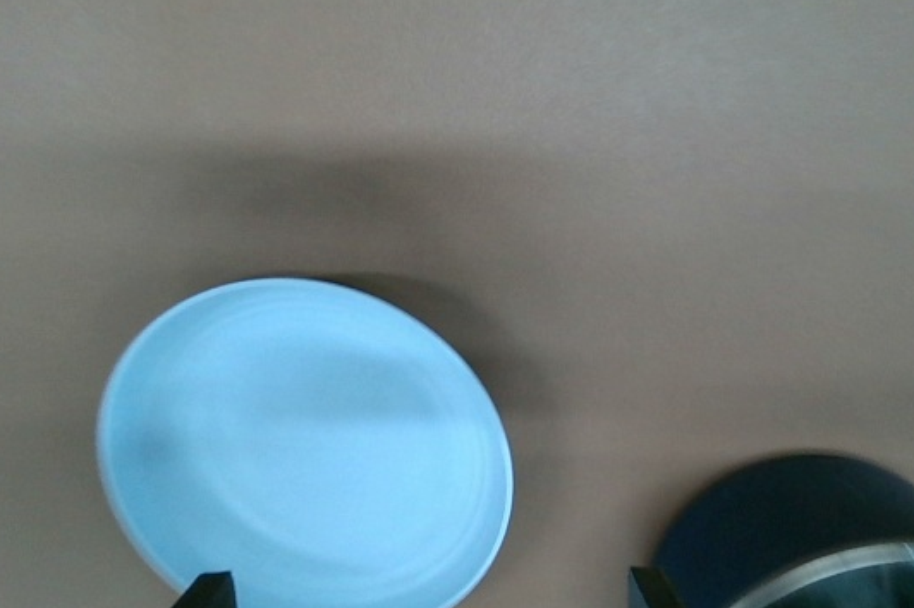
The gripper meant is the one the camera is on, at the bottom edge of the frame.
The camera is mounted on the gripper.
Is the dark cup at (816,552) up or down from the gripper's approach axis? down
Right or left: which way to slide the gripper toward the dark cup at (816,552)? right
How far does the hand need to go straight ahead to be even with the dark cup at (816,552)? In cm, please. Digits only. 8.8
